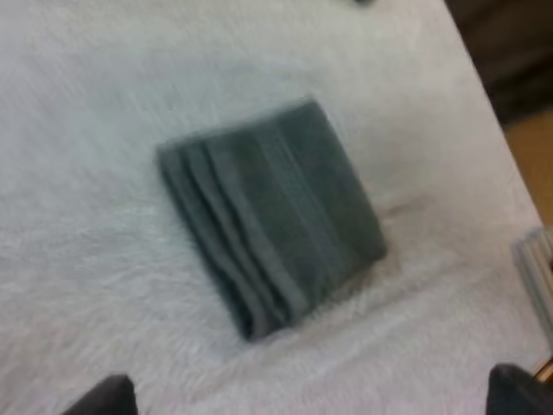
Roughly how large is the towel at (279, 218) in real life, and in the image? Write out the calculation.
Actual span ~ 13.2 cm
Opposite edges: (234, 128), (321, 301)
Span in the image = sqrt((321 - 234)**2 + (301 - 128)**2) = 194 px
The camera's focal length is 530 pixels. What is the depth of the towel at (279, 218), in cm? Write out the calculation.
Distance = focal length * actual span / span in the image = 530 * 13.2 / 194 = 36.1 cm
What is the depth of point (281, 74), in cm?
40.3
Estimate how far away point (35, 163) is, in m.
0.276
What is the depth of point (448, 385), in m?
0.415
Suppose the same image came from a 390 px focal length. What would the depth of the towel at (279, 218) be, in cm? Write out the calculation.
Distance = focal length * actual span / span in the image = 390 * 13.2 / 194 = 26.5 cm
